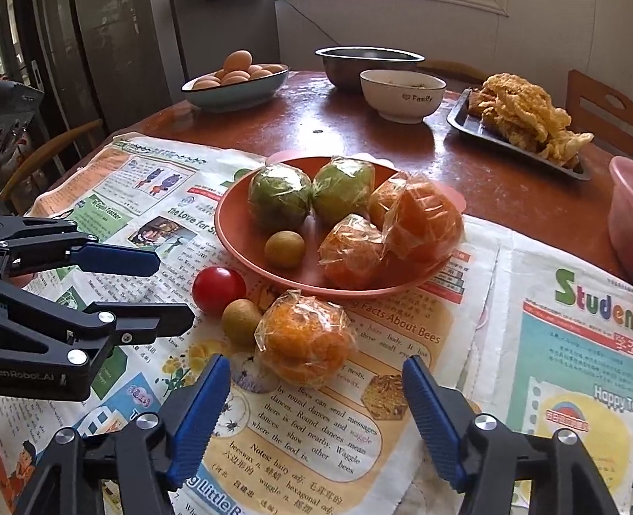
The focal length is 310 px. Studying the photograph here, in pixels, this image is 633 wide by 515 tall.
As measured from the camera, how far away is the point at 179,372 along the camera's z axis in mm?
143

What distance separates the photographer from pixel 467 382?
13.0cm

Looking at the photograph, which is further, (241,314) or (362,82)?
(362,82)

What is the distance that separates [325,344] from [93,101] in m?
1.306

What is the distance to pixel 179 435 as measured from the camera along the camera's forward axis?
0.215 ft

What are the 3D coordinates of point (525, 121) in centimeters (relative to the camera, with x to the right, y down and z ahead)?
(25.8, -17.5, 29.0)

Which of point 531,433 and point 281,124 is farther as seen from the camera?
point 281,124

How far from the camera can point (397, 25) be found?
2.895ft

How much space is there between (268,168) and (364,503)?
0.200 meters

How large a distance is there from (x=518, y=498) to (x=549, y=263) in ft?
0.523

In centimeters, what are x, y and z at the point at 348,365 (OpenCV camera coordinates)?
(1.6, 5.3, 14.4)

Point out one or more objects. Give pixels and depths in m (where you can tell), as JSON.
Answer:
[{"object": "wrapped orange", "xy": [304, 338], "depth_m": 0.120}, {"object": "newspaper", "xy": [571, 403]}, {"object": "orange plate", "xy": [240, 247]}]

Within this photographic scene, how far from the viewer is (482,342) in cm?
14.5

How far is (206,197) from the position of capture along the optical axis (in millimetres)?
247

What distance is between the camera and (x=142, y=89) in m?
0.737

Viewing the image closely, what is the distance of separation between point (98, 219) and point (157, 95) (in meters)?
0.705

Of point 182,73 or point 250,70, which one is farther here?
point 182,73

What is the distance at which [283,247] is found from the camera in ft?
0.573
